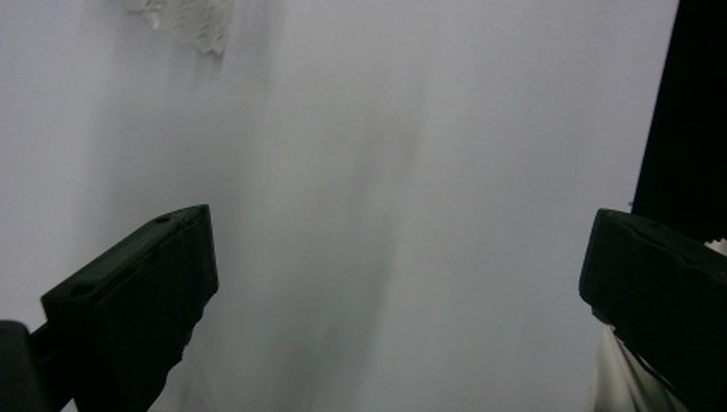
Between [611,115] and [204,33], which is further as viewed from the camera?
[611,115]

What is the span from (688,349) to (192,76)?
0.20 meters

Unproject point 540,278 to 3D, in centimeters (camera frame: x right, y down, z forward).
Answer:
(9.6, 3.9, 20.1)

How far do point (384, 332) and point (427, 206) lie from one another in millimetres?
69

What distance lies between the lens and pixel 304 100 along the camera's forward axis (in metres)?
0.18

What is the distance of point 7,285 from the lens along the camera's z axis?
172mm

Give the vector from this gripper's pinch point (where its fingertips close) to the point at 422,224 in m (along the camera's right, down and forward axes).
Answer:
(0.021, 0.002, 0.078)

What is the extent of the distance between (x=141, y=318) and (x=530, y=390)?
8.22 inches

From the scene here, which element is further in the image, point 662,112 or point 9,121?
point 662,112

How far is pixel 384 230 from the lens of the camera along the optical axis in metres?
0.19

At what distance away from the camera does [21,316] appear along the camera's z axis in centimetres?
17.4

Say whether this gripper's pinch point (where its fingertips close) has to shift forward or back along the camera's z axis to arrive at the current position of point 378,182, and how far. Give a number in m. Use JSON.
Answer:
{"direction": "forward", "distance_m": 0.074}

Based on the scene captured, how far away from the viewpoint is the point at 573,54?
19.4 cm

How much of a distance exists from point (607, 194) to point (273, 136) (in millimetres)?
180

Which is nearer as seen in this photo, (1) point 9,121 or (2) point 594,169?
(1) point 9,121

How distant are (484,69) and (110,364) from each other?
0.19 m

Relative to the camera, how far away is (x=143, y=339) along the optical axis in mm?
64

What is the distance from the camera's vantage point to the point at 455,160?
19.1cm

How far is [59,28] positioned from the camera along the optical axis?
16.7cm

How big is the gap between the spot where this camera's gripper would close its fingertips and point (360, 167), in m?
0.08

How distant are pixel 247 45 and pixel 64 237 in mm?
125

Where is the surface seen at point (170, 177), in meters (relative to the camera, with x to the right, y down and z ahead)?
(-0.092, -0.014, 0.177)

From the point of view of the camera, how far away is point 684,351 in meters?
0.07

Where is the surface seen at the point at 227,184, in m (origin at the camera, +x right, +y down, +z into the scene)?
(-0.066, -0.011, 0.180)

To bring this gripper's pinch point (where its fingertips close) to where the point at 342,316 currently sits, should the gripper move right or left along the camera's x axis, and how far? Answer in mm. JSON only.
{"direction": "left", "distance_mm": 21}
